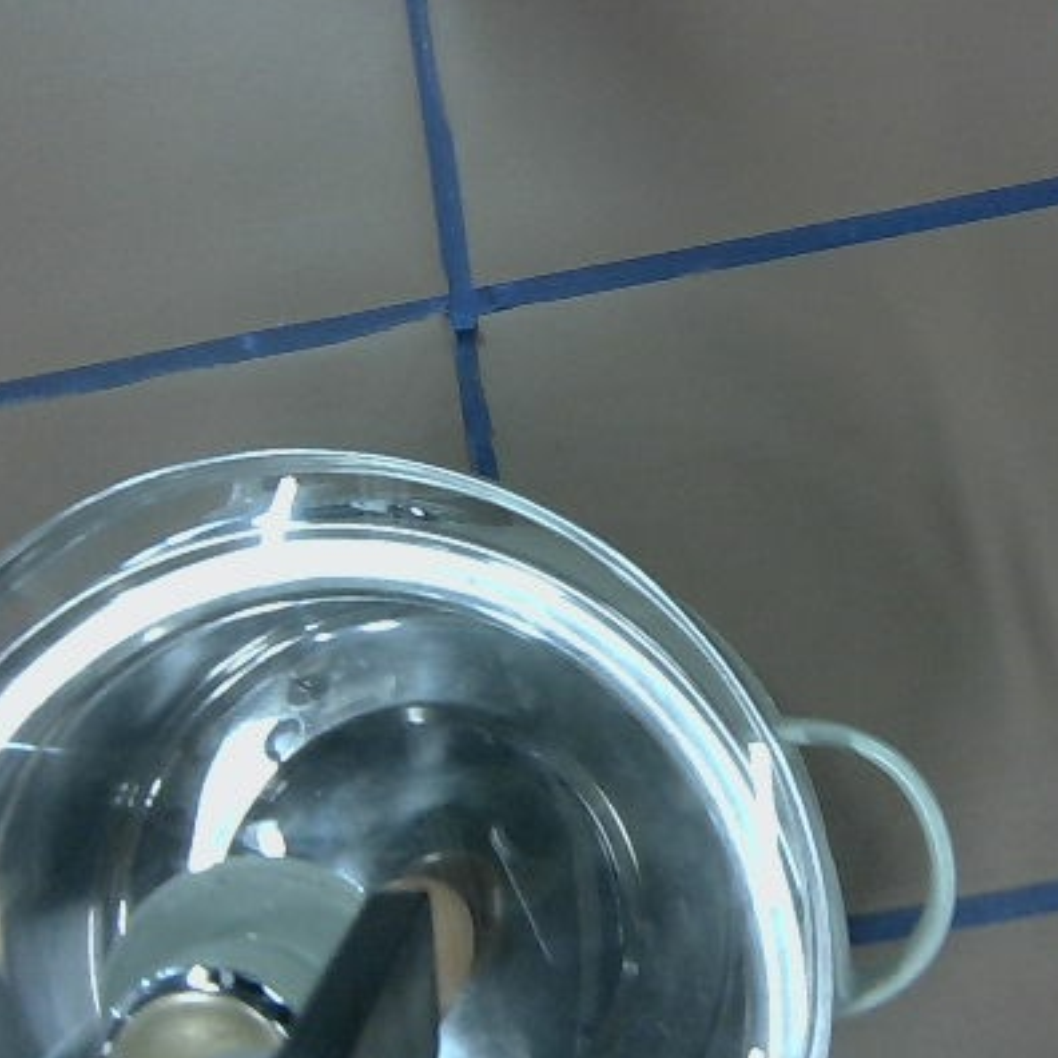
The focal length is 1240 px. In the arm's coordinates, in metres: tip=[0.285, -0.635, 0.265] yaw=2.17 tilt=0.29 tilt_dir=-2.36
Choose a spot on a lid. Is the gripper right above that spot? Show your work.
Lid: pixel (268, 687)
Spot straight below the gripper: (797, 805)
Error right in the image ≈ -0.157 m
Error up in the image ≈ 0.031 m
Image right, in the arm's axes = (cos(yaw), sin(yaw)) = (cos(2.17), sin(2.17)) = (-0.564, 0.826)
Image up, in the arm's axes = (-sin(yaw), cos(yaw)) = (-0.826, -0.564)
Move = error right × image right + error up × image up = -0.157 × (-0.564, 0.826) + 0.031 × (-0.826, -0.564) = (0.063, -0.147) m
New position = tip + move = (0.285, -0.635) + (0.063, -0.147) = (0.348, -0.782) m
Length of the move = √(0.063² + (-0.147)²) = 0.160 m
Lined up (within 0.02 m)? 0.160 ≥ 0.02, so no
